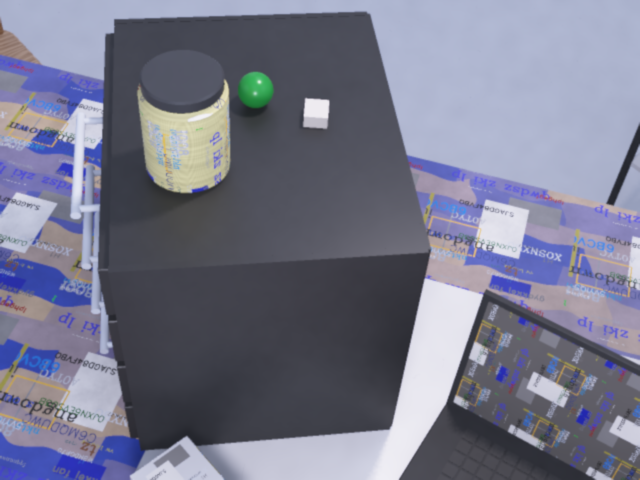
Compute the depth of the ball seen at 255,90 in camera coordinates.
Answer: 1.05 m.
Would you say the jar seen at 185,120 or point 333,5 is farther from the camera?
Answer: Point 333,5.
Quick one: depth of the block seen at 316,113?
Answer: 1.06 m.
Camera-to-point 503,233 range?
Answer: 1.46 m.
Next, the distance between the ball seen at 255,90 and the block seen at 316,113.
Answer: 0.07 m.
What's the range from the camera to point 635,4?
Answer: 3.22 m.
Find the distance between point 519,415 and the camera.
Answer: 1.18 m.
